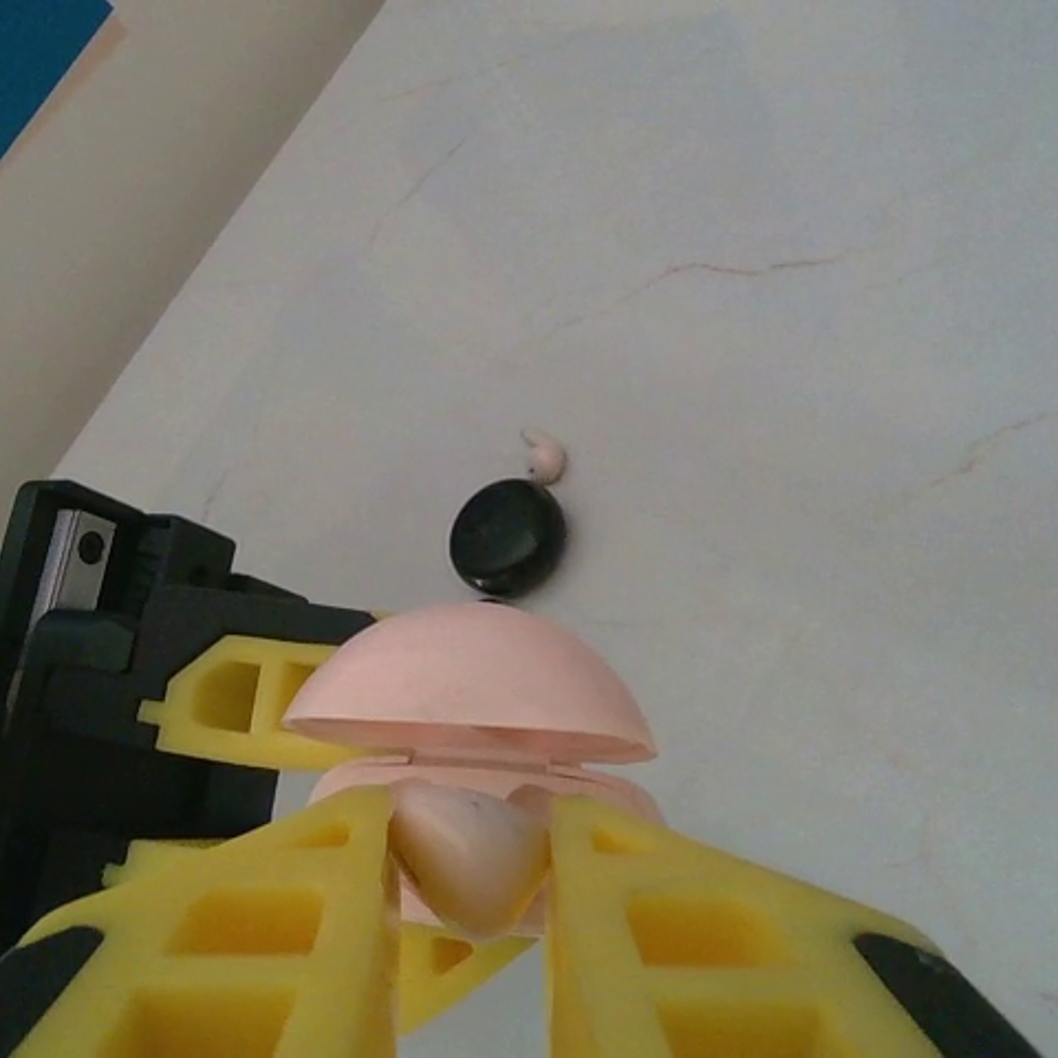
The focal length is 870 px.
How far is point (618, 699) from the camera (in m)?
0.105
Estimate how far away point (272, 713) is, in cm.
13.2
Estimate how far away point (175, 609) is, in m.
0.138
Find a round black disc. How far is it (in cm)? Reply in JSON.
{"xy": [508, 530], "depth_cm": 34.0}
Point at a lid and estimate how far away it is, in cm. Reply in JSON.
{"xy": [483, 682], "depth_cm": 10.2}
